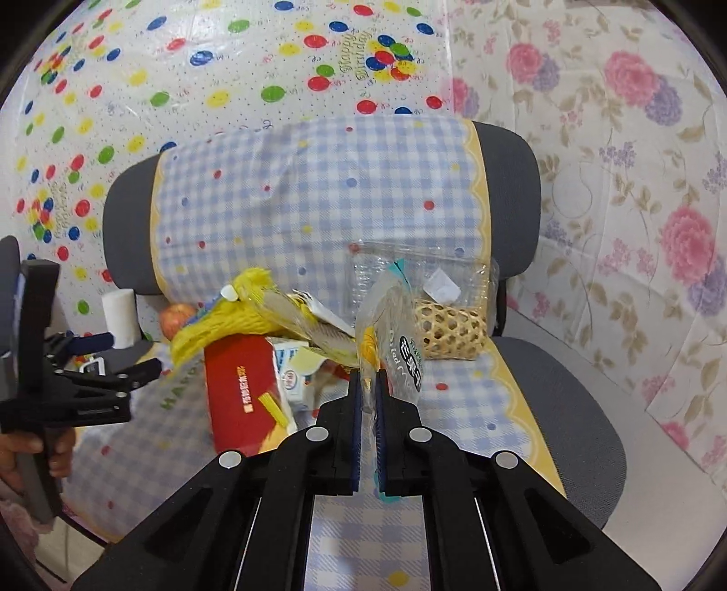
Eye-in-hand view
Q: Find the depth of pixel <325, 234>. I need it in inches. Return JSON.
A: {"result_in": 15.6}
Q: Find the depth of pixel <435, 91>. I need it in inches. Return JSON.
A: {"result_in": 21.9}
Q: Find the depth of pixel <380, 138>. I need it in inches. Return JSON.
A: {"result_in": 14.6}
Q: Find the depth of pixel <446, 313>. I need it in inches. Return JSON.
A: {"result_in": 13.5}
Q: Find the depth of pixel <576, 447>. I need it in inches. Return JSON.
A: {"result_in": 8.0}
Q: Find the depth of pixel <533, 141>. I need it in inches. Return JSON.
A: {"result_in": 16.4}
